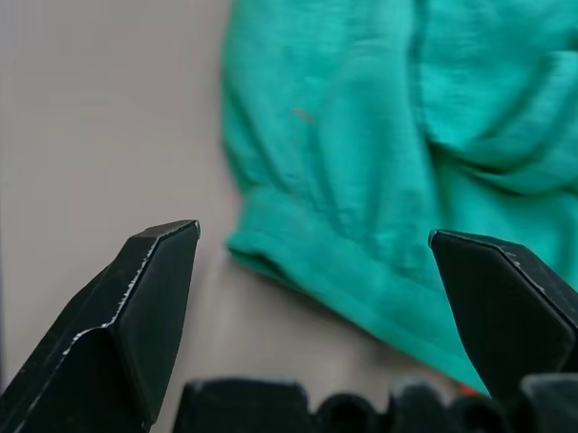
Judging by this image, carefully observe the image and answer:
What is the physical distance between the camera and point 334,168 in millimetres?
132

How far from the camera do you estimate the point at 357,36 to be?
0.470ft

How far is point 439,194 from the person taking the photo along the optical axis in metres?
0.130

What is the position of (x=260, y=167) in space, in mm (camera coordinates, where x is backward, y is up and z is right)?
(-133, 17, -10)

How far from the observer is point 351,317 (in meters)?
0.124

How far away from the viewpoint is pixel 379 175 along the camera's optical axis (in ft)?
0.433

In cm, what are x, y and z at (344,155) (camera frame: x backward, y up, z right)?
(-13.3, 2.2, 2.0)

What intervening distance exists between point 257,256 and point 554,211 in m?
0.115

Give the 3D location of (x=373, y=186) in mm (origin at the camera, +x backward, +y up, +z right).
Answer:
(-132, 11, 30)

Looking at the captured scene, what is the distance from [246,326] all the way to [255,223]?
0.118 ft

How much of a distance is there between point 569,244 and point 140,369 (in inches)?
6.00

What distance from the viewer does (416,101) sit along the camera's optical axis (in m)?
0.138

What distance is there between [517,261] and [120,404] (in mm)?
75

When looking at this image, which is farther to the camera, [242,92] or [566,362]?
[242,92]

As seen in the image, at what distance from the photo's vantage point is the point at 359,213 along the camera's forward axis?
131 mm

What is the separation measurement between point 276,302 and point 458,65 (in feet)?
0.375

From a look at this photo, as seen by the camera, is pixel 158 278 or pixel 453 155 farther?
pixel 453 155

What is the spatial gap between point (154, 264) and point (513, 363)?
69mm

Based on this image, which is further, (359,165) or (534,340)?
(359,165)

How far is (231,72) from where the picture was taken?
0.140 meters

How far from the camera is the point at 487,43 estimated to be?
0.463 ft
